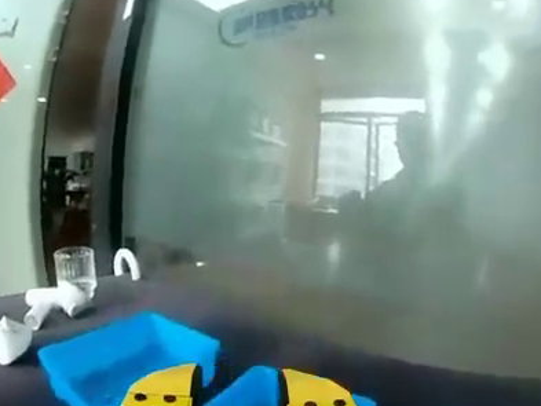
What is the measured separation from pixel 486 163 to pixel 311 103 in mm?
263

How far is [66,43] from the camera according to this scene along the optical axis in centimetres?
109.1

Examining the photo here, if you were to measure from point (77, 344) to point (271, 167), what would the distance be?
372mm

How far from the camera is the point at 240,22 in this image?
48.7cm

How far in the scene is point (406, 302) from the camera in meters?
0.353

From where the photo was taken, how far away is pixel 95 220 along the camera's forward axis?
0.683 m

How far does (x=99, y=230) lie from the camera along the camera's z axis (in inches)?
26.53

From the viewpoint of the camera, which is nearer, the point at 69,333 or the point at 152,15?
the point at 69,333

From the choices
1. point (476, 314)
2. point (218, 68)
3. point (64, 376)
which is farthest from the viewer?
point (218, 68)

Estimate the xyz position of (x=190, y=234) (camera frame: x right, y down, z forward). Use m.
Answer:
(-0.161, 0.063, 0.573)

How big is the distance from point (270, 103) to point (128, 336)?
1.313 feet

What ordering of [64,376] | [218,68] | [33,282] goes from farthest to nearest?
[33,282] → [218,68] → [64,376]

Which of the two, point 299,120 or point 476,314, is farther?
point 299,120

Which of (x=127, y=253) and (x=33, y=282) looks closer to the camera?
(x=127, y=253)

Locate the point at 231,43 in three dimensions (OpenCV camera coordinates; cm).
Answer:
(-6.7, -31.0, 50.0)

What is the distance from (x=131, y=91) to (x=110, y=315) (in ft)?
1.855

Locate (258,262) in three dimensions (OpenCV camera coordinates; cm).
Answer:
(-2.0, 10.0, 48.7)

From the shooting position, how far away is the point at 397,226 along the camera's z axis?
362 millimetres

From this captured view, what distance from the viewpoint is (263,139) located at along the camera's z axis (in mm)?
472

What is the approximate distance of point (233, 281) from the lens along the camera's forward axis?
0.517 meters

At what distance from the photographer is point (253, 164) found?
48.4 centimetres

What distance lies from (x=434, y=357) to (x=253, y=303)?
31.8cm

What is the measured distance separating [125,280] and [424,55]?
690 mm
